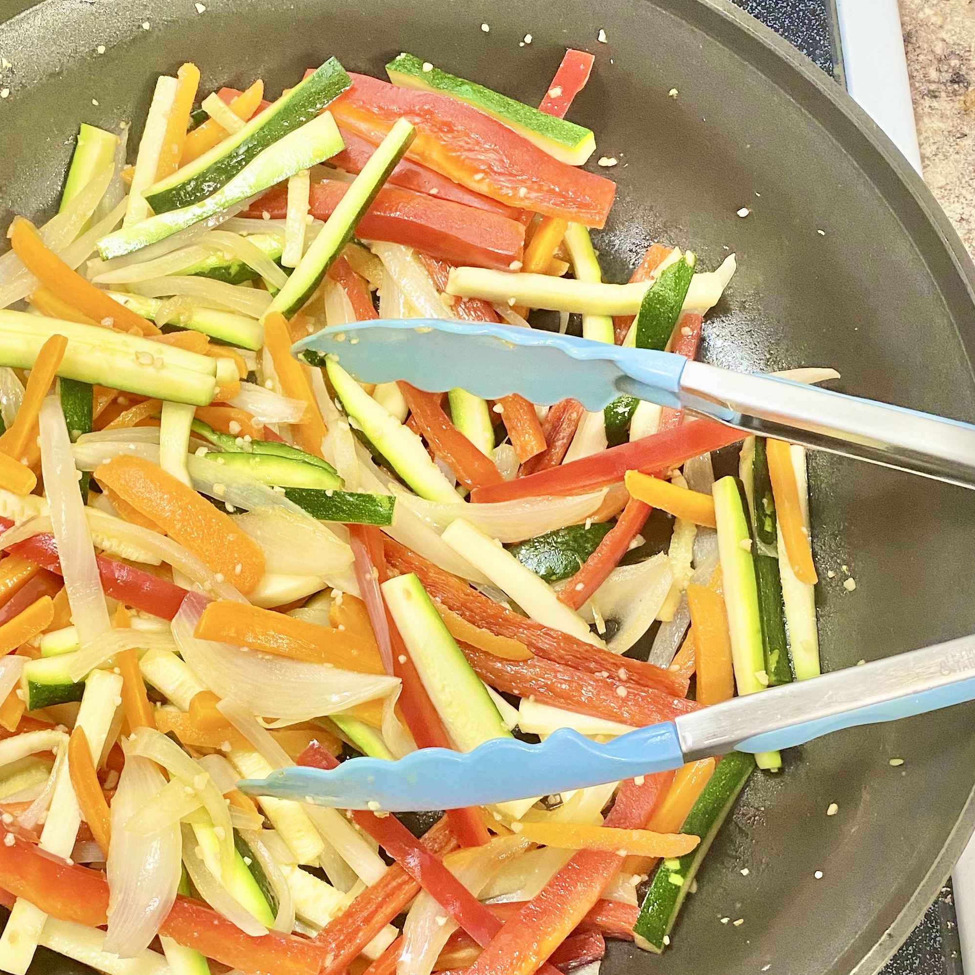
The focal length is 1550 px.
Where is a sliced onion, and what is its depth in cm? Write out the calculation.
Position in the image: (69, 527)
Edges: (46, 397), (93, 643)
Size in pixels = √((93 − 46)² + (643 − 397)²) = 250 px
True size ≈ 5.7 cm
Distance from the camera = focal length × true size / size in pixels = 1550 × 5.7 / 250 = 35.3 cm
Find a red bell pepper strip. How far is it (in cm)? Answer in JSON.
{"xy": [93, 893], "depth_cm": 34.0}
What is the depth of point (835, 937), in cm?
33.4
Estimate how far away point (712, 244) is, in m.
0.39
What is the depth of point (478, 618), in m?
0.36
